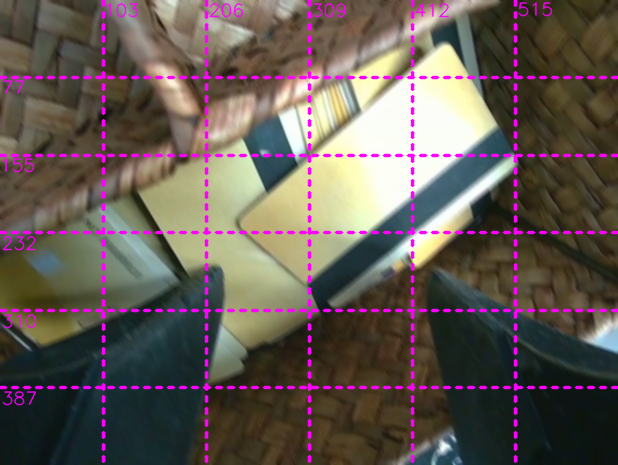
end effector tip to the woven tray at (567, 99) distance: 9.2 cm
